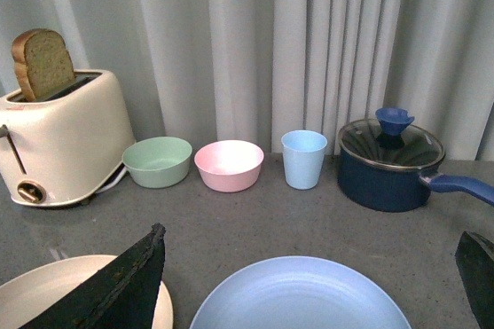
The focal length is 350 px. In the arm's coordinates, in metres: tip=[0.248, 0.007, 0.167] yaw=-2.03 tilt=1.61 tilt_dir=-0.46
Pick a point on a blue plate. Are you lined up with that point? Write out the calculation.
Blue plate: at (301, 318)
Going straight down, the gripper lands: below the picture
Gap right in the picture ~ 0.012 m
Gap up in the picture ~ 0.182 m
Picture right, in the arm's axes = (cos(yaw), sin(yaw)) = (cos(-2.03), sin(-2.03)) = (-0.443, -0.896)
Picture up, in the arm's axes = (-sin(yaw), cos(yaw)) = (0.896, -0.443)
Move = gap right * picture right + gap up * picture up = 0.012 * (-0.443, -0.896) + 0.182 * (0.896, -0.443) = (0.158, -0.091) m
Target = tip + move = (0.248, 0.007) + (0.158, -0.091) = (0.406, -0.084) m
Distance to move = sqrt(0.158**2 + (-0.091)**2) = 0.182 m
Lined up (within 0.02 m)? 0.182 >= 0.02, so no
